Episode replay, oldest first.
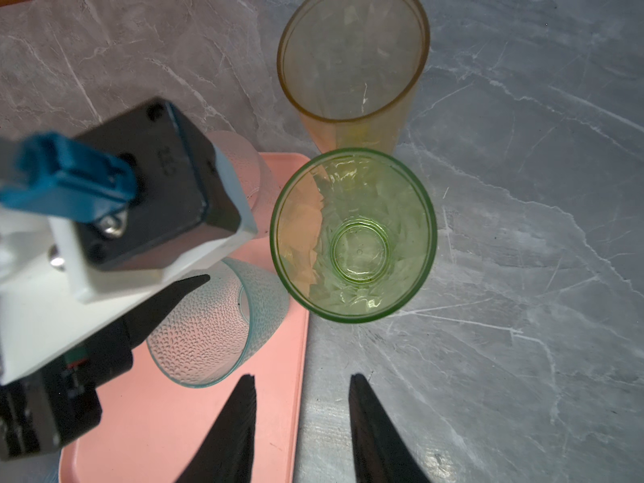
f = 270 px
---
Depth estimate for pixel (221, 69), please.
0.33 m
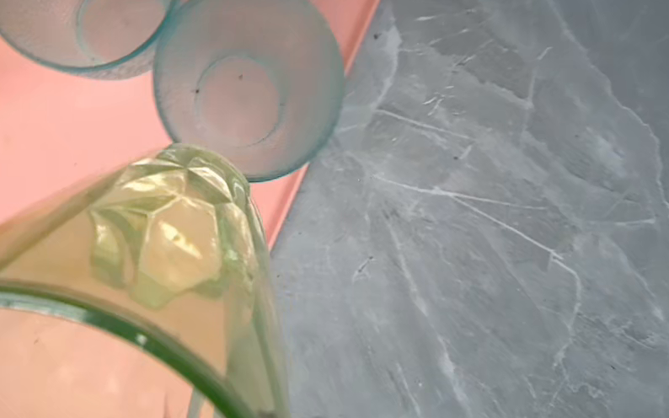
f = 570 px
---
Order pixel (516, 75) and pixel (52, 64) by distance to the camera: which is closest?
pixel (52, 64)
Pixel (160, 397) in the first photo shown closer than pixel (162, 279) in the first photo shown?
no
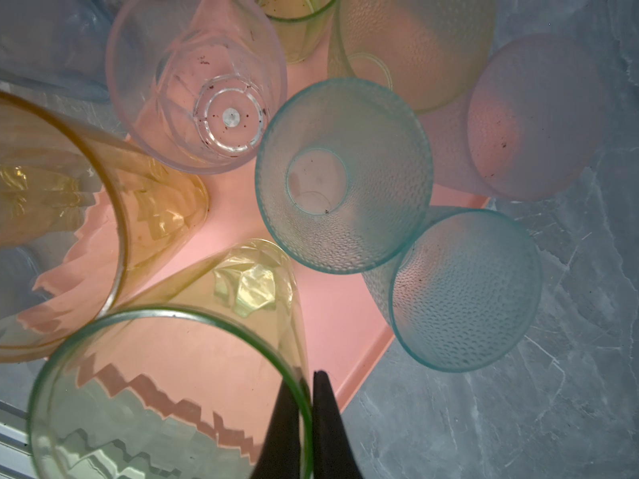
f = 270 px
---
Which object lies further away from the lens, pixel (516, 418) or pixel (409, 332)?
pixel (516, 418)
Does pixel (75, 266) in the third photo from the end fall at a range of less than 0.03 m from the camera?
no
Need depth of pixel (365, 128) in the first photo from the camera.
0.15 m
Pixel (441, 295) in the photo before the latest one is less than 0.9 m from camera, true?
yes
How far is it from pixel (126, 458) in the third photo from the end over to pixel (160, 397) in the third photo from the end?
0.07 m
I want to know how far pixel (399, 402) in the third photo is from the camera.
0.28 m
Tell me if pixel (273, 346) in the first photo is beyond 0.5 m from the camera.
no
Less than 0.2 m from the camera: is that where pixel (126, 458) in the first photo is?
no
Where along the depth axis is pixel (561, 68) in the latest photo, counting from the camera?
0.14 m
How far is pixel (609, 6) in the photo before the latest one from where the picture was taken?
0.39 m
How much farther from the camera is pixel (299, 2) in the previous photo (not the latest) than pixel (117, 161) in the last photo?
0.14 m
